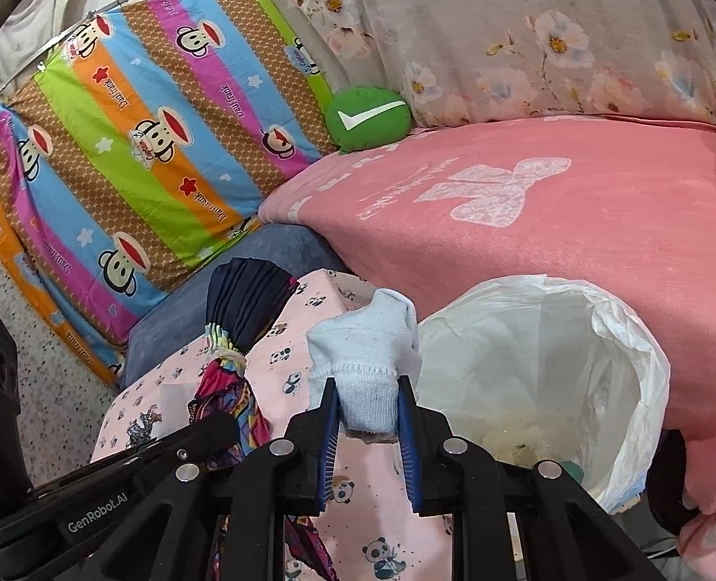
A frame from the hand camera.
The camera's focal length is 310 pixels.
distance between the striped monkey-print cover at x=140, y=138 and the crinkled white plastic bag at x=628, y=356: 49.9 inches
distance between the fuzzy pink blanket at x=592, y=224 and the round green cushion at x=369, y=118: 41.8 inches
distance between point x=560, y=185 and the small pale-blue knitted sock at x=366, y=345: 17.6 inches
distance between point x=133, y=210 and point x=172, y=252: 8.8 inches
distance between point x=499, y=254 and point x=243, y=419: 12.7 inches
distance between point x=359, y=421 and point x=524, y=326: 11.5 inches
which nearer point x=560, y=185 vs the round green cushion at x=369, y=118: point x=560, y=185
